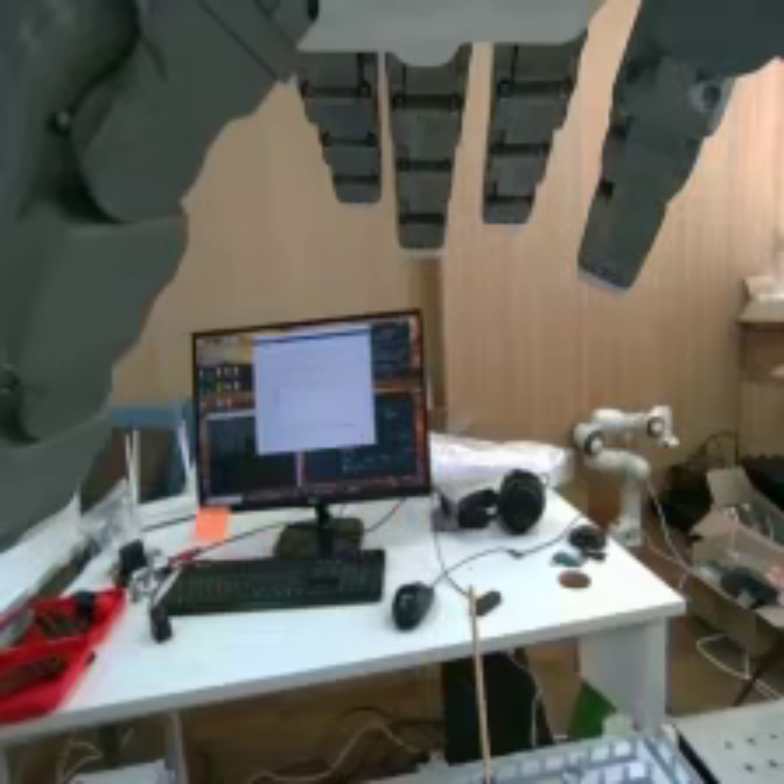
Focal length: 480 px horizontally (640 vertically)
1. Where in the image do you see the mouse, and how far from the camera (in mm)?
(411,607), 811 mm
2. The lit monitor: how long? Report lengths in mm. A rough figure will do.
Approximately 521 mm
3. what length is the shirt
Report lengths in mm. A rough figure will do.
No shirt in this image
